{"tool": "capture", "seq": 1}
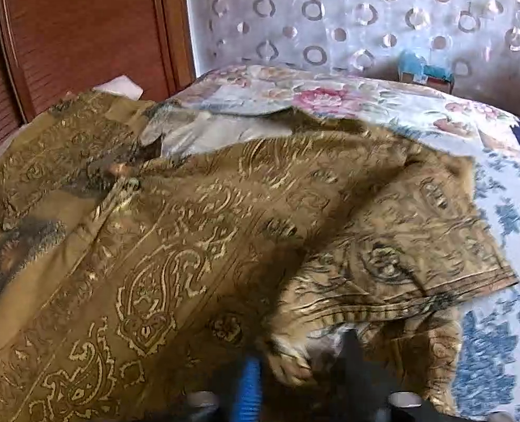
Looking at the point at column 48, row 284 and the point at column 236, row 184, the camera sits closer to the point at column 48, row 284.
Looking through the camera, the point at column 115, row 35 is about 36.9 inches away.
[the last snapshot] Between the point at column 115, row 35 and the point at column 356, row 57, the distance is 54.0 inches.
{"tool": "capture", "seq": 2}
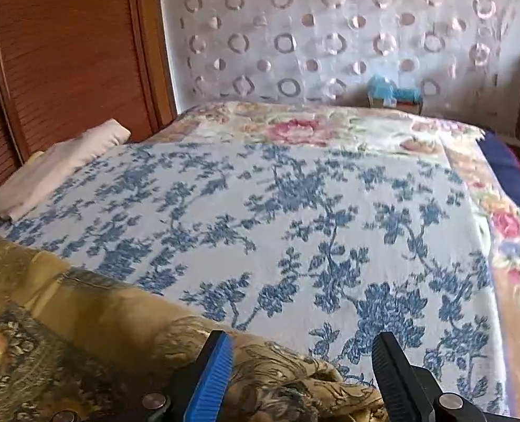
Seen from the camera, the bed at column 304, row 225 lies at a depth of 11.4 inches.
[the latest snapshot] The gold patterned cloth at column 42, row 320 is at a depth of 7.2 inches.
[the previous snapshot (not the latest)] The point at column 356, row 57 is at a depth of 68.8 inches.
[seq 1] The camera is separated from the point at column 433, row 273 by 5.2 inches.
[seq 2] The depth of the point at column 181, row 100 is 89.7 inches.
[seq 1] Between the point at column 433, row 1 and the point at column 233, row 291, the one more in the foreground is the point at column 233, row 291.
